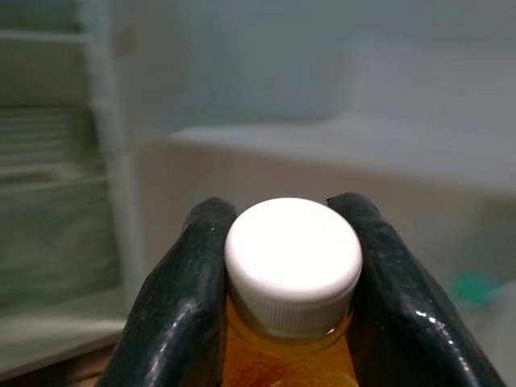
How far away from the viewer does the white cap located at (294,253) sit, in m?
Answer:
approx. 0.063 meters
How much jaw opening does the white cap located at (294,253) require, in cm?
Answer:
approx. 2.6 centimeters
